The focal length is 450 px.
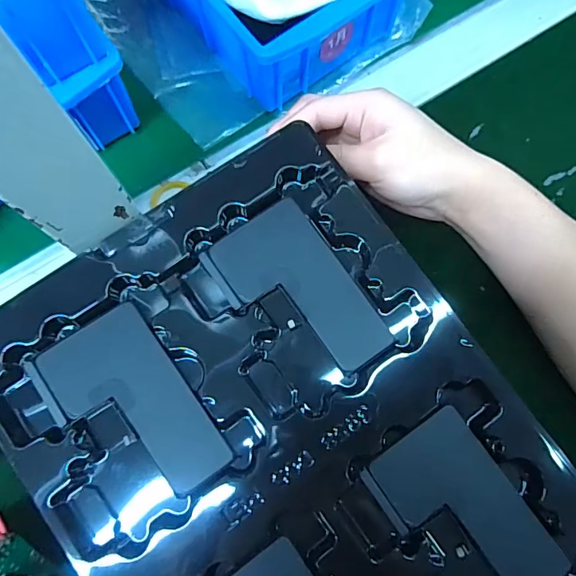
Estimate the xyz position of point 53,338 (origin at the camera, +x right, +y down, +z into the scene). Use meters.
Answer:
(-0.113, 0.026, 0.231)

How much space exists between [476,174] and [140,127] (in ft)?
0.748

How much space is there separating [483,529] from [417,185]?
18.7 centimetres

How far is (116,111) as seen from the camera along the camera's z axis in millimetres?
312

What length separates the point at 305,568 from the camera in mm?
202

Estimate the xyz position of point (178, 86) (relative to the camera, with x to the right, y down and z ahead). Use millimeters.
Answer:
(-77, -144, 349)

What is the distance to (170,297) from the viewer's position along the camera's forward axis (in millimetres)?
235

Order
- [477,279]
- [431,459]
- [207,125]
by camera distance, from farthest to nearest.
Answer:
[207,125], [477,279], [431,459]

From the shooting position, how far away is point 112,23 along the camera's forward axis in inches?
13.82

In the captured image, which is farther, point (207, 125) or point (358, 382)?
point (207, 125)

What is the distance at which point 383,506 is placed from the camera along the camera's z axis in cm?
20.9

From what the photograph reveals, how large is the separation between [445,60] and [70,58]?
25.6 cm

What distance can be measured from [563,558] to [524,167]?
0.254 m

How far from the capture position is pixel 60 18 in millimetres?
244

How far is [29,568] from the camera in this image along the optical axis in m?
0.223

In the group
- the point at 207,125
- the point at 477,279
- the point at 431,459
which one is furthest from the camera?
the point at 207,125

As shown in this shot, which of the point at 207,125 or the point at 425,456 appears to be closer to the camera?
the point at 425,456

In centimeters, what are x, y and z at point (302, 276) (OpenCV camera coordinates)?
(0.9, -0.5, 23.8)

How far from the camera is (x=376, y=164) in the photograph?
0.262 m

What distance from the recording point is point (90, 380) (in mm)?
227

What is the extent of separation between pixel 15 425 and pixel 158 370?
0.224ft

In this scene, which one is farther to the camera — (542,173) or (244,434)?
(542,173)

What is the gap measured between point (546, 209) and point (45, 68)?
0.281 meters
